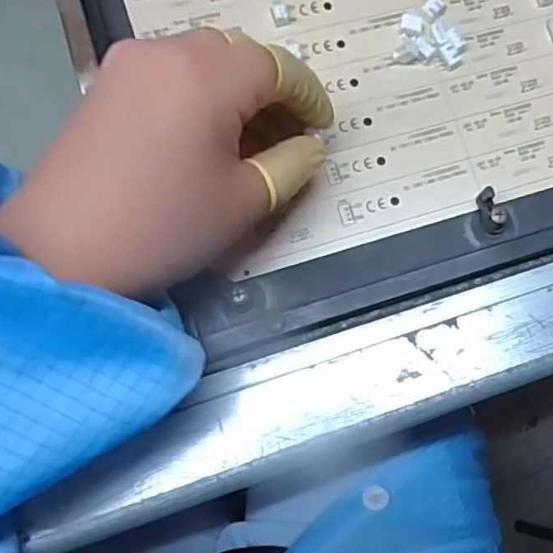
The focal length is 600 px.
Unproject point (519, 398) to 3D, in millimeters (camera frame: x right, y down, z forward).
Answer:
(424, 215, 978)

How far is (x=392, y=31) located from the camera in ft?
0.960

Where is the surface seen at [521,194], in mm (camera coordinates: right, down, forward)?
(118, -39, 274)

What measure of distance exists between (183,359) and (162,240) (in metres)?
0.040

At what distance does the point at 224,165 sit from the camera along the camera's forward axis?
210mm

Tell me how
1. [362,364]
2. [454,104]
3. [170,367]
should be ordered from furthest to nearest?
[454,104] → [362,364] → [170,367]

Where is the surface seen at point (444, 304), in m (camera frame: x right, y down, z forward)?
(0.076, 0.013, 0.262)

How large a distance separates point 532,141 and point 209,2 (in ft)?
0.544

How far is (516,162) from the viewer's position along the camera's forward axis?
27.8cm

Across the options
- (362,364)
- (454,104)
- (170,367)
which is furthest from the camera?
(454,104)

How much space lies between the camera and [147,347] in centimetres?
19.1

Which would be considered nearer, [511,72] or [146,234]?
[146,234]

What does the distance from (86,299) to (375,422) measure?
13.1 cm

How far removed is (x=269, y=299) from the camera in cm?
27.4

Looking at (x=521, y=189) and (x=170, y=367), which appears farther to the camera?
(x=521, y=189)

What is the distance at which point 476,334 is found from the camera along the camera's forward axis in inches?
9.93

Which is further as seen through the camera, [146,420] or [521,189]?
[521,189]

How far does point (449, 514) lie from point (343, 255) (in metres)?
0.268

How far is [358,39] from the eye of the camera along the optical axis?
0.294 meters

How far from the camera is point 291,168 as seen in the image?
0.238 metres

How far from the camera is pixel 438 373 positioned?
251 mm

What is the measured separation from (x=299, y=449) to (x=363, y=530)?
195mm

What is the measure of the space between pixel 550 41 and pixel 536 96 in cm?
3.1
